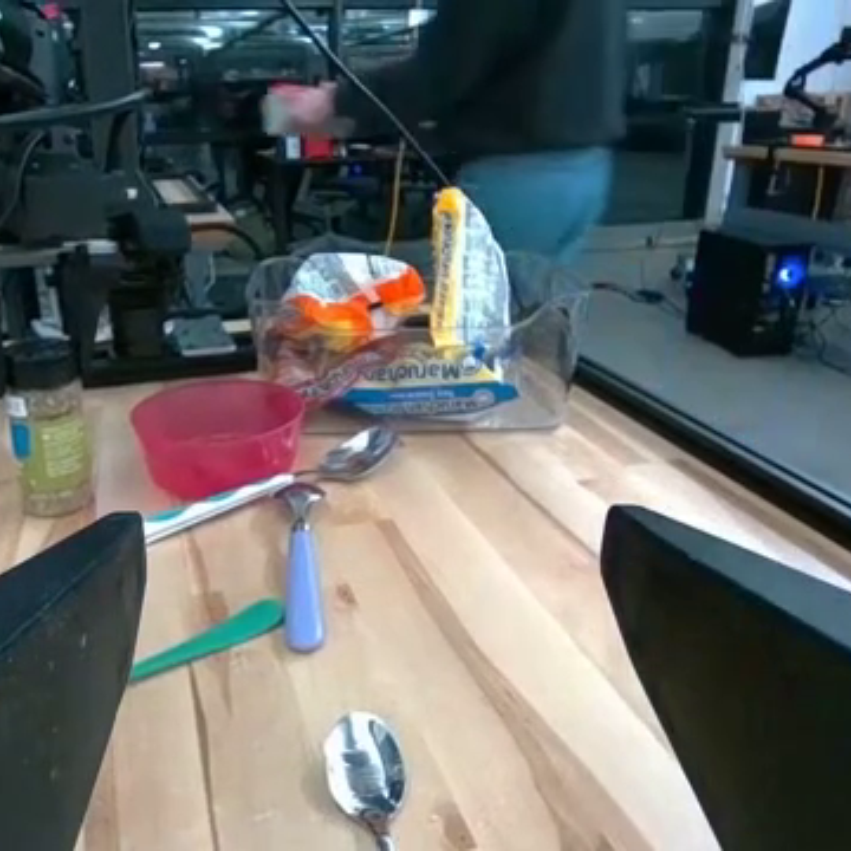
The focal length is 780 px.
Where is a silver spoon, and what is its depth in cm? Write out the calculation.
Position in the image: (362, 755)
Endpoints: (329, 781), (405, 781)
Span in pixels = 405 - 329 = 76 px
Real span ≈ 2.8 cm
Depth = focal length * real span / span in pixels = 780 * 2.8 / 76 = 28.7 cm
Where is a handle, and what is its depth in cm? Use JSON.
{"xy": [306, 606], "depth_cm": 38.0}
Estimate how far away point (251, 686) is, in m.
0.339
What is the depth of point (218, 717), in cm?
32.1
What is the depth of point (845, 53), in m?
3.407
